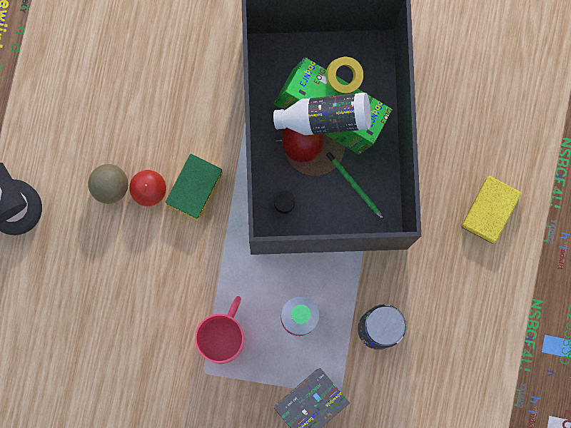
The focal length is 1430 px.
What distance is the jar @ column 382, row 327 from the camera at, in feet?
That's 7 ft.
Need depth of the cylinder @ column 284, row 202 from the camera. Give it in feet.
About 8 ft.
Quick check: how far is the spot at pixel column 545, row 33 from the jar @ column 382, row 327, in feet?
~2 ft
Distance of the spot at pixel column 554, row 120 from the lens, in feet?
About 8 ft from the camera.
